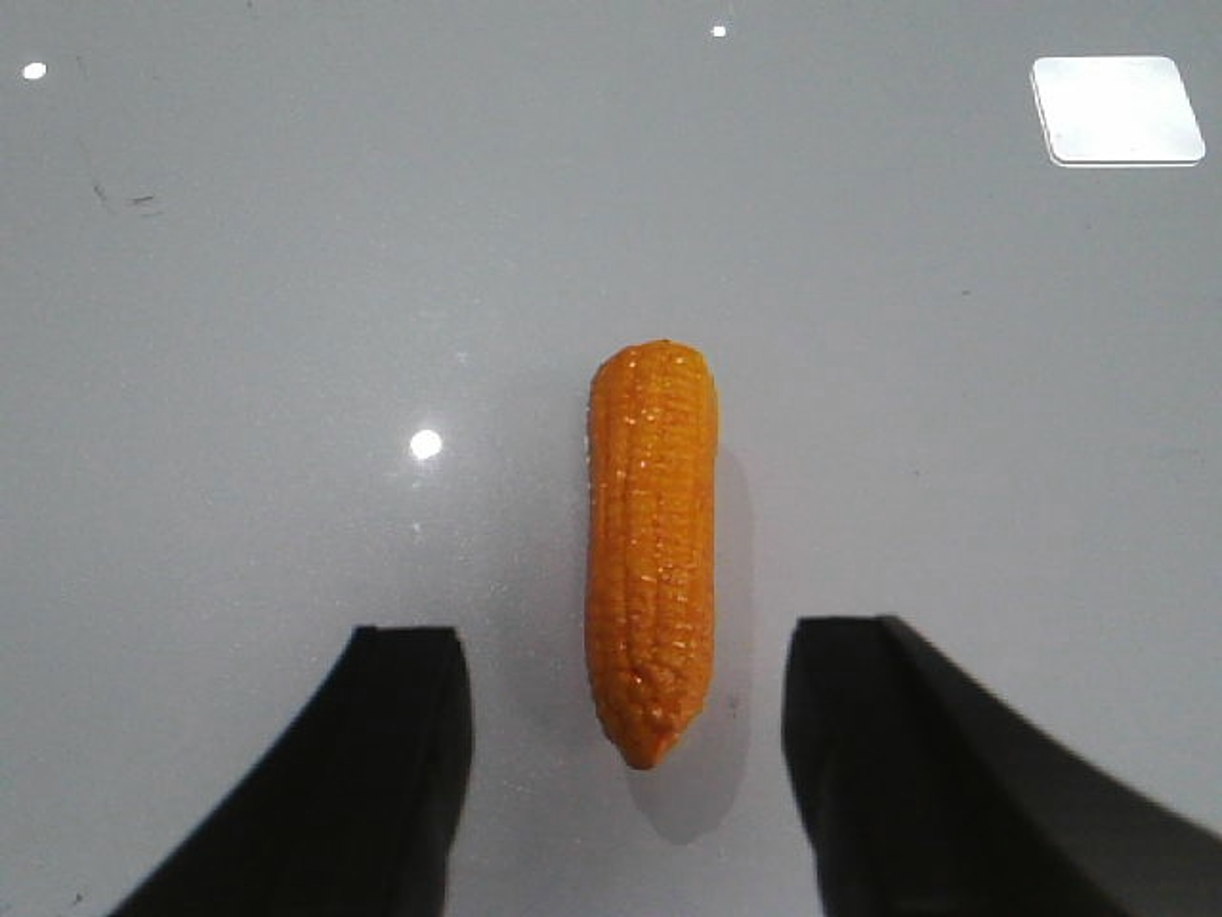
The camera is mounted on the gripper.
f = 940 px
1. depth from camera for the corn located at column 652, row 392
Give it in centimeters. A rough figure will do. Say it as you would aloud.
Thirty centimetres.
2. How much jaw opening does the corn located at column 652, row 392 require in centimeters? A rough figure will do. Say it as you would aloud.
Four centimetres.
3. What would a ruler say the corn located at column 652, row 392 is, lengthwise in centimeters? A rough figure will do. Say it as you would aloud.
Thirteen centimetres.
